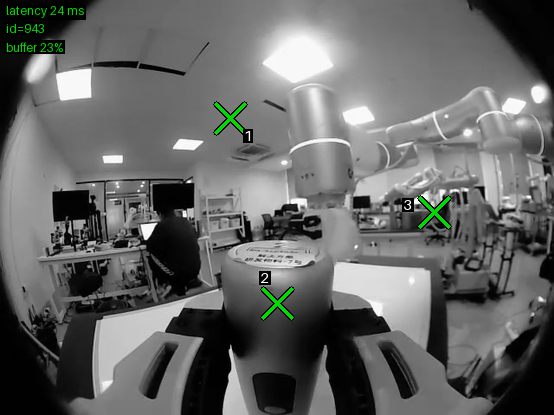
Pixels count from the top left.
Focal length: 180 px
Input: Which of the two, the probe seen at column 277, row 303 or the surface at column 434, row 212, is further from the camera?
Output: The surface at column 434, row 212.
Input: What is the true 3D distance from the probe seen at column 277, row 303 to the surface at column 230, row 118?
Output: Approx. 332 centimetres.
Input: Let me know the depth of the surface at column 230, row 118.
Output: Approx. 278 centimetres.
